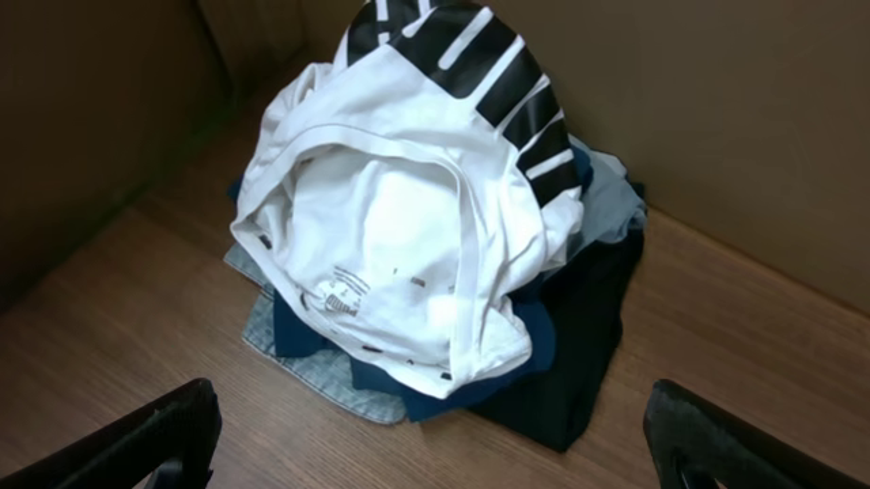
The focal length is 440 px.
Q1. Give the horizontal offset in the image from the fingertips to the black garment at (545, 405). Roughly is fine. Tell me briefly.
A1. Maybe 8cm to the right.

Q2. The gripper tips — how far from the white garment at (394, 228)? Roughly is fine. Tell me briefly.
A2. approx 18cm

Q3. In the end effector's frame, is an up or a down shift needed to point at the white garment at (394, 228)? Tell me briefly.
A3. It's down in the gripper's frame.

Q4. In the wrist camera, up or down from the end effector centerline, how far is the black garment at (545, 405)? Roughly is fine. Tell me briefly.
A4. Roughly 17cm down.

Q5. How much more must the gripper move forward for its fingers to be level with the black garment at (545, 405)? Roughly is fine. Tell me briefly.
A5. 16cm.

